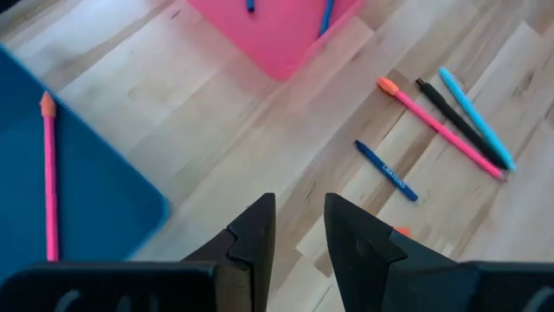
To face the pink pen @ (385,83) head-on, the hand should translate 109 mm to the right and 27 mm up.
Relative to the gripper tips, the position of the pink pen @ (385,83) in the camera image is higher.
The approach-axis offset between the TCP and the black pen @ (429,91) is 235 mm.
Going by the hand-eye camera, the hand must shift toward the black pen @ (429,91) up.
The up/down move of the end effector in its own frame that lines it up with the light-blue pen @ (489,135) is 30 mm down.
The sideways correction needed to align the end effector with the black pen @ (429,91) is 164 mm to the right.
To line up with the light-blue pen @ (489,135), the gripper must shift right.
